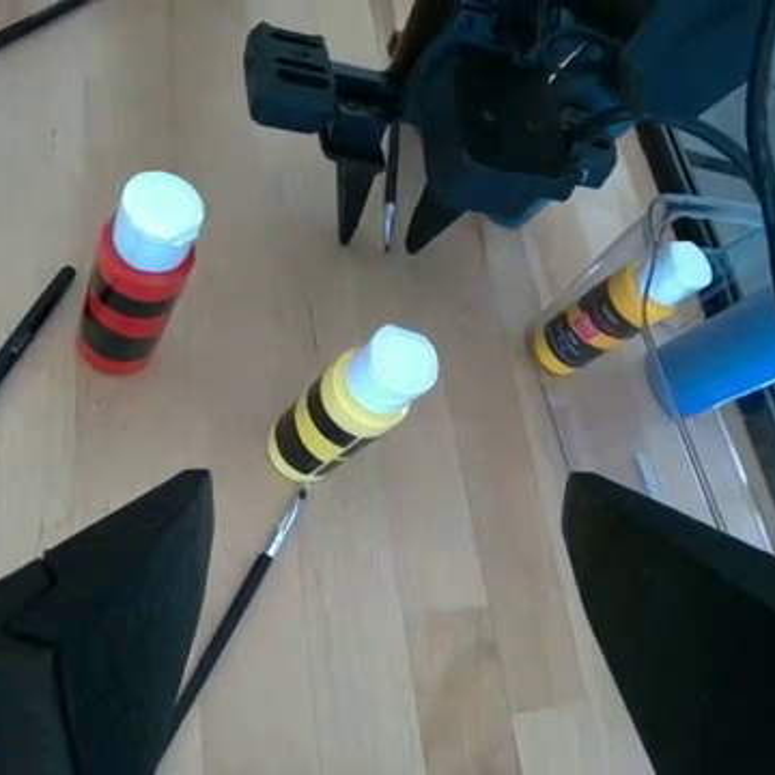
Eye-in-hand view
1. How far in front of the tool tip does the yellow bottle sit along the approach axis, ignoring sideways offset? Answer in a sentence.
Projected onto the approach axis, the distance from the fingertips to the yellow bottle comes to 25.5 cm.
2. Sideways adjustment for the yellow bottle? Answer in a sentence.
Seen from the wrist camera, the yellow bottle is offset from the fingertips by 13.7 cm right.
